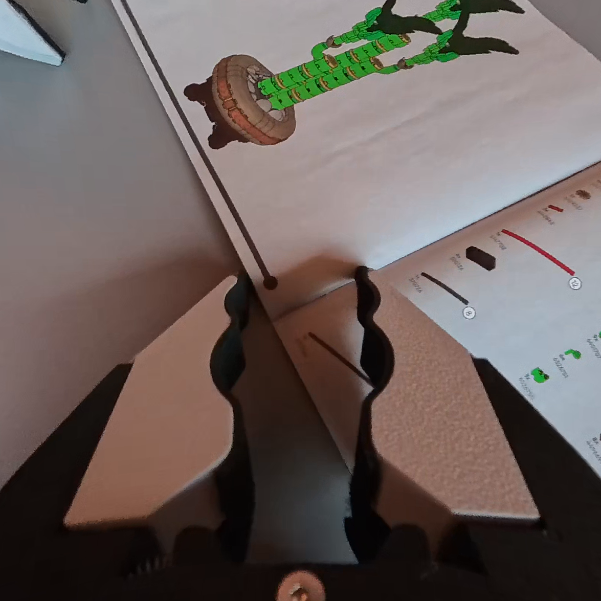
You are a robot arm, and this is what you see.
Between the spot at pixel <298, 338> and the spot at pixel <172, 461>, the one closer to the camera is the spot at pixel <172, 461>.
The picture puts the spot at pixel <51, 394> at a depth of 5.7 in.
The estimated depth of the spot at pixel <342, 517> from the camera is 5.1 in.
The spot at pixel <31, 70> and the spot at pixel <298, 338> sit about 6.9 in from each other.
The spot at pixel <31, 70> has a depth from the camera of 7.6 in.
